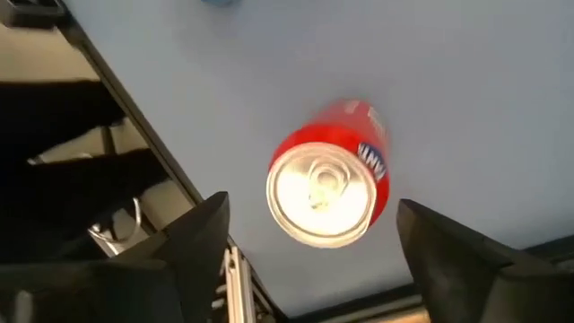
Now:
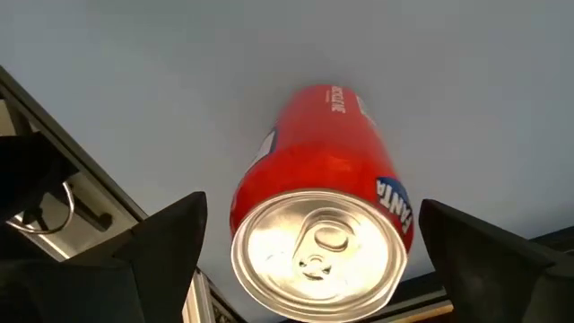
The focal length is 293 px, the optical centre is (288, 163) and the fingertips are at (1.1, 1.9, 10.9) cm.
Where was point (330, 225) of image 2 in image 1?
[327, 171]
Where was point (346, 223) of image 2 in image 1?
[337, 169]
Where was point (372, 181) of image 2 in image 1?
[356, 144]
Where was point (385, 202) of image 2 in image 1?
[363, 155]
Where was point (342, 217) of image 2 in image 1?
[335, 165]
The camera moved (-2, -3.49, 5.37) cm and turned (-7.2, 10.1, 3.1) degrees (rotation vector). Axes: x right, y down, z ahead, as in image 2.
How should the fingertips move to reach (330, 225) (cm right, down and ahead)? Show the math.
In image 1: (327, 171)
Lens distortion: small
Corrected for the turn = (327, 171) rotated by (7.2, -10.1, -3.1) degrees = (275, 133)
Disparity in y = 133 − 225 = -92 px
Pixels from centre = 133 − 163 = -30 px
Depth = (focal length × move down − pixels from centre × move ahead) ÷ disparity = (293 × (-3.49) − (-30) × 5.37) ÷ (-92) = (-1022.57 − (-161.1)) ÷ (-92) = -861.47 ÷ (-92) = 9.4 cm
Right of the camera = (x − centre x) × depth ÷ focal length = (330 − 288) × 9.4 ÷ 293 = 1.3 cm
Down from the camera = (y − centre y) × depth ÷ focal length = (225 − 163) × 9.4 ÷ 293 = 2.0 cm
Offset = (right, down, depth) − fingertips = (1.3, 2.0, 9.4) − (1.1, 1.9, 10.9) = (0.2, 0.1, -1.5) cm
Is that point where the fingertips would close? yes
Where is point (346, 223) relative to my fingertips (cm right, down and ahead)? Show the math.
In image 1: (337, 169)
Lens distortion: small
Corrected for the turn = (337, 169) rotated by (7.2, -10.1, -3.1) degrees = (284, 131)
Disparity in y = 131 − 223 = -92 px
Pixels from centre = 131 − 163 = -32 px
Depth = (focal length × move down − pixels from centre × move ahead) ÷ disparity = (293 × (-3.49) − (-32) × 5.37) ÷ (-92) = (-1022.57 − (-171.84)) ÷ (-92) = -850.73 ÷ (-92) = 9.2 cm
Right of the camera = (x − centre x) × depth ÷ focal length = (346 − 288) × 9.2 ÷ 293 = 1.8 cm
Down from the camera = (y − centre y) × depth ÷ focal length = (223 − 163) × 9.2 ÷ 293 = 1.9 cm
Offset = (right, down, depth) − fingertips = (1.8, 1.9, 9.2) − (1.1, 1.9, 10.9) = (0.7, 0.0, -1.7) cm
Is that point where the fingertips would close? yes
